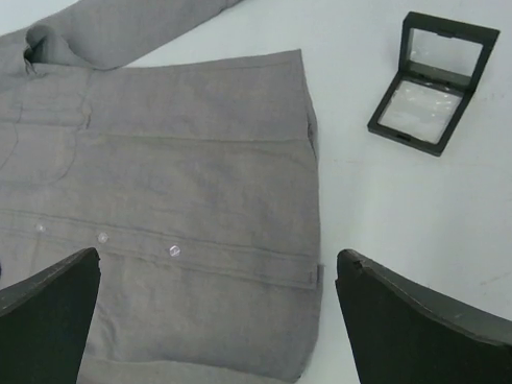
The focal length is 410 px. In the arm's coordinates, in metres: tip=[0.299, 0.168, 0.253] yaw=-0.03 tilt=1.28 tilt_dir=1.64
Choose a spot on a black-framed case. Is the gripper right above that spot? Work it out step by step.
Black-framed case: pixel (449, 80)
Where the gripper would land: (310, 322)
Gap right in the image ≈ 0.144 m
Gap up in the image ≈ 0.199 m
Image right, in the arm's axes = (cos(yaw), sin(yaw)) = (cos(-0.03), sin(-0.03)) = (1.000, -0.030)
Image up, in the arm's axes = (-sin(yaw), cos(yaw)) = (0.030, 1.000)
Move = gap right × image right + gap up × image up = 0.144 × (1.000, -0.030) + 0.199 × (0.030, 1.000) = (0.150, 0.195) m
New position = tip + move = (0.299, 0.168) + (0.150, 0.195) = (0.449, 0.363) m
Distance to move = √(0.150² + 0.195²) = 0.246 m
Lined up (within 0.02 m)? 0.246 ≥ 0.02, so no
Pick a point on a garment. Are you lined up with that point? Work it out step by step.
Garment: pixel (55, 150)
Where the gripper would land: (310, 322)
Gap right in the image ≈ -0.289 m
Gap up in the image ≈ 0.216 m
Image right, in the arm's axes = (cos(yaw), sin(yaw)) = (cos(-0.03), sin(-0.03)) = (1.000, -0.030)
Image up, in the arm's axes = (-sin(yaw), cos(yaw)) = (0.030, 1.000)
Move = gap right × image right + gap up × image up = -0.289 × (1.000, -0.030) + 0.216 × (0.030, 1.000) = (-0.283, 0.225) m
New position = tip + move = (0.299, 0.168) + (-0.283, 0.225) = (0.016, 0.393) m
Distance to move = √((-0.283)² + 0.225²) = 0.362 m
Lined up (within 0.02 m)? 0.362 ≥ 0.02, so no
